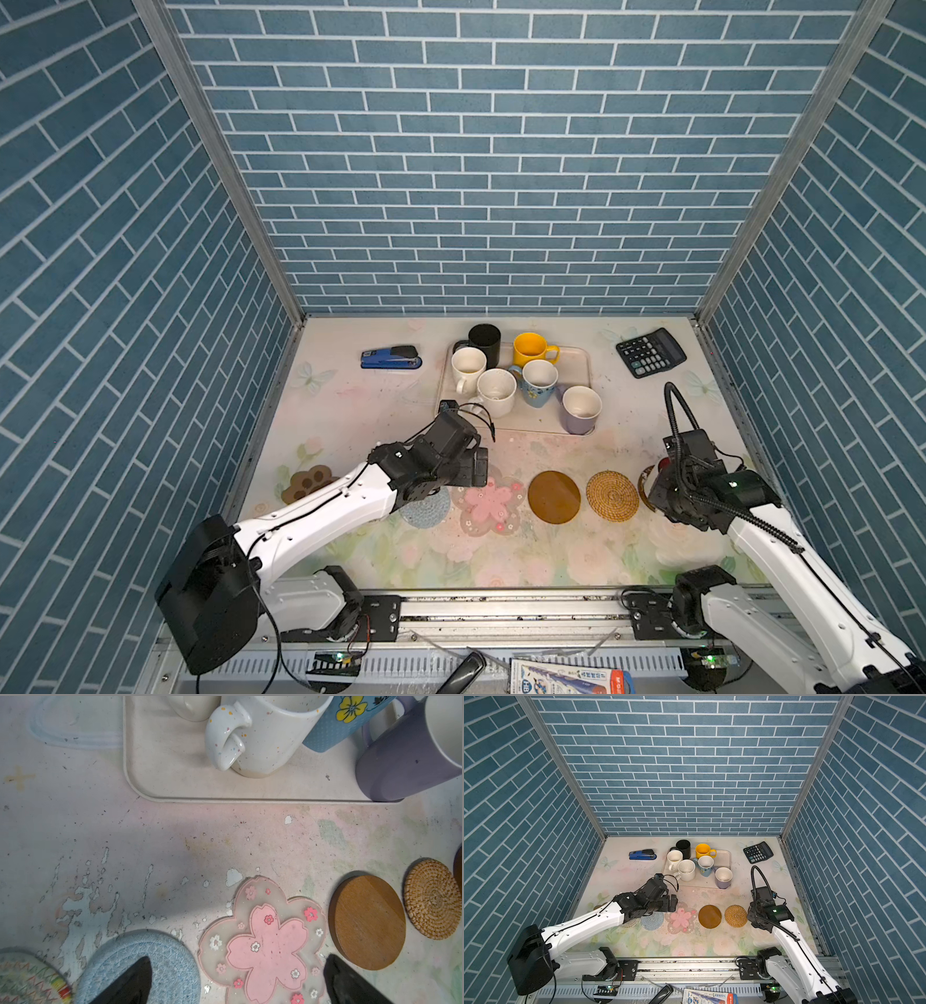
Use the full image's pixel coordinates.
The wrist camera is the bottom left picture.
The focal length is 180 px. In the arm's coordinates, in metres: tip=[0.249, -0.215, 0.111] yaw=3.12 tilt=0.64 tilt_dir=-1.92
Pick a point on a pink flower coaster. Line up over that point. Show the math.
Pink flower coaster: pixel (266, 948)
Spot straight below the gripper: (213, 922)
Error right in the image ≈ 0.062 m
Error up in the image ≈ -0.029 m
Image right, in the arm's axes = (cos(yaw), sin(yaw)) = (cos(3.12), sin(3.12)) = (-1.000, 0.022)
Image up, in the arm's axes = (-sin(yaw), cos(yaw)) = (-0.022, -1.000)
Move = error right × image right + error up × image up = 0.062 × (-1.000, 0.022) + (-0.029) × (-0.022, -1.000) = (-0.061, 0.030) m
Target = tip + move = (0.249, -0.215) + (-0.061, 0.030) = (0.188, -0.185) m
Distance to move = √((-0.061)² + 0.030²) = 0.068 m
Already lined up (within 0.02 m)? 0.068 ≥ 0.02, so no
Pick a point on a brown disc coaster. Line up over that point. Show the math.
Brown disc coaster: pixel (367, 923)
Spot straight below the gripper: (213, 922)
Error right in the image ≈ 0.195 m
Error up in the image ≈ -0.008 m
Image right, in the arm's axes = (cos(yaw), sin(yaw)) = (cos(3.12), sin(3.12)) = (-1.000, 0.022)
Image up, in the arm's axes = (-sin(yaw), cos(yaw)) = (-0.022, -1.000)
Move = error right × image right + error up × image up = 0.195 × (-1.000, 0.022) + (-0.008) × (-0.022, -1.000) = (-0.195, 0.012) m
Target = tip + move = (0.249, -0.215) + (-0.195, 0.012) = (0.054, -0.203) m
Distance to move = √((-0.195)² + 0.012²) = 0.195 m
Already lined up (within 0.02 m)? 0.195 ≥ 0.02, so no
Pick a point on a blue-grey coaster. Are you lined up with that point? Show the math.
Blue-grey coaster: pixel (166, 956)
Spot straight below the gripper: (213, 922)
Error right in the image ≈ -0.046 m
Error up in the image ≈ -0.027 m
Image right, in the arm's axes = (cos(yaw), sin(yaw)) = (cos(3.12), sin(3.12)) = (-1.000, 0.022)
Image up, in the arm's axes = (-sin(yaw), cos(yaw)) = (-0.022, -1.000)
Move = error right × image right + error up × image up = -0.046 × (-1.000, 0.022) + (-0.027) × (-0.022, -1.000) = (0.047, 0.026) m
Target = tip + move = (0.249, -0.215) + (0.047, 0.026) = (0.296, -0.189) m
Distance to move = √(0.047² + 0.026²) = 0.054 m
Lined up (within 0.02 m)? 0.054 ≥ 0.02, so no
